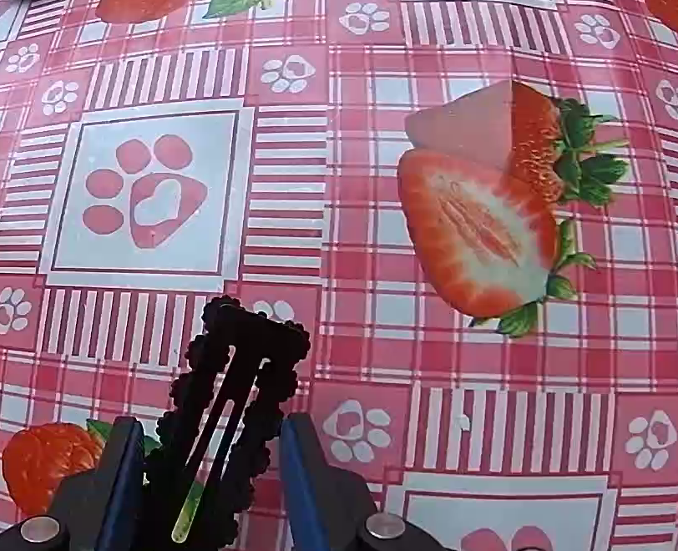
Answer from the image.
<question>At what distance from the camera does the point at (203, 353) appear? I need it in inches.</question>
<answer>4.6 in</answer>
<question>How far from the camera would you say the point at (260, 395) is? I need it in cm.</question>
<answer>12.0 cm</answer>
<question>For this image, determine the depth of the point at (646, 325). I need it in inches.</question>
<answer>5.8 in</answer>
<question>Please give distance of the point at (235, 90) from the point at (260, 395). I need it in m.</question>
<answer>0.116 m</answer>
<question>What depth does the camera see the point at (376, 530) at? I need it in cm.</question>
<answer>7.8 cm</answer>
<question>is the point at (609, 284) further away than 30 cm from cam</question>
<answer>no</answer>
